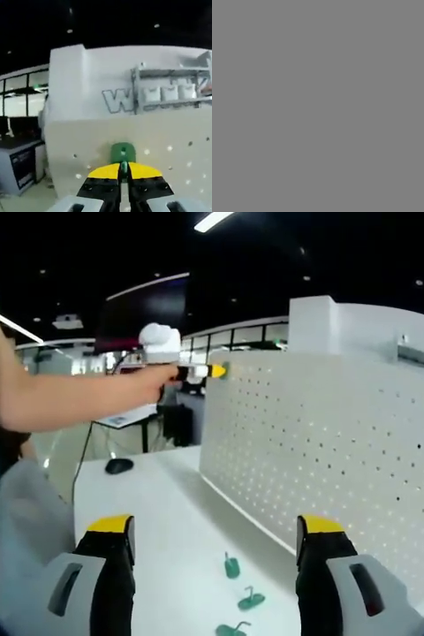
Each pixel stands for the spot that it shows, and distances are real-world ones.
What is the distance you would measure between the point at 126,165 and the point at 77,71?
2.50m

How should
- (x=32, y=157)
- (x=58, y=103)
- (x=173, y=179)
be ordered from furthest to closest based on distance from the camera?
(x=58, y=103), (x=32, y=157), (x=173, y=179)

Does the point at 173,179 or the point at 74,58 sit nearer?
the point at 173,179

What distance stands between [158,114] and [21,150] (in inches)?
81.01

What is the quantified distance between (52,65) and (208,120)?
2.82 meters

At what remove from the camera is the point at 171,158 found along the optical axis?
12.5 cm

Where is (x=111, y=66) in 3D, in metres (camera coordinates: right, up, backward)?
(0.105, 0.799, -2.617)

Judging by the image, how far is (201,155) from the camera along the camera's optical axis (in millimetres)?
121

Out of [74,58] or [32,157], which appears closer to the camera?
[32,157]

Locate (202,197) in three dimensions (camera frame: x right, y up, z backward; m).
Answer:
(0.129, -0.131, -0.116)

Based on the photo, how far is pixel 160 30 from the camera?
2036 mm

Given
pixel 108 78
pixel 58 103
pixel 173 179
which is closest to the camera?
pixel 173 179

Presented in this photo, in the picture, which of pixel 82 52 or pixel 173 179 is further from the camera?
pixel 82 52

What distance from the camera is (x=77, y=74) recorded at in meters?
2.44

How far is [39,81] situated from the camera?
10.763 ft

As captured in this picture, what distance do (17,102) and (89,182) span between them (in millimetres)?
4095

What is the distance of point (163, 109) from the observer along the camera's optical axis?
2209 mm

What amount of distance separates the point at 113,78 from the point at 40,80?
2.06 m

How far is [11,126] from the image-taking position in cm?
270.9

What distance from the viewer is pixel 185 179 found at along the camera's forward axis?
0.399 feet

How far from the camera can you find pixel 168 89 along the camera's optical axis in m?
1.90

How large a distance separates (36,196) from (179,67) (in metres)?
3.09

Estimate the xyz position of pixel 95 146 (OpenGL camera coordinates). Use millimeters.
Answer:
(-12, -42, -134)
